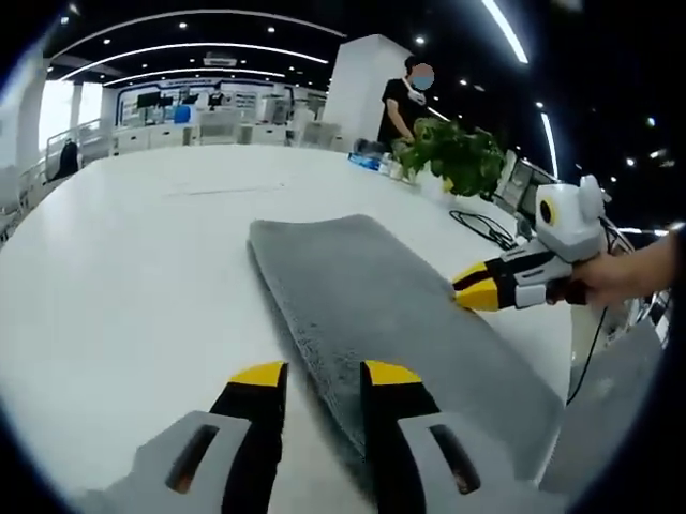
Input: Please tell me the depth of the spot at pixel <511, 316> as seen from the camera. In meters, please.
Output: 0.240 m
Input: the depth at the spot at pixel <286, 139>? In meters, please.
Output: 2.426 m
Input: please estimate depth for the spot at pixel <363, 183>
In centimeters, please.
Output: 60.6 cm
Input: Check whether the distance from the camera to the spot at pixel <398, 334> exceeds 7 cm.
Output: yes
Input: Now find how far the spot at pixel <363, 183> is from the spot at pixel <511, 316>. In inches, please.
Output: 19.6 in
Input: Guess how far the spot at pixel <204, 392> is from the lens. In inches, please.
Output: 4.1 in
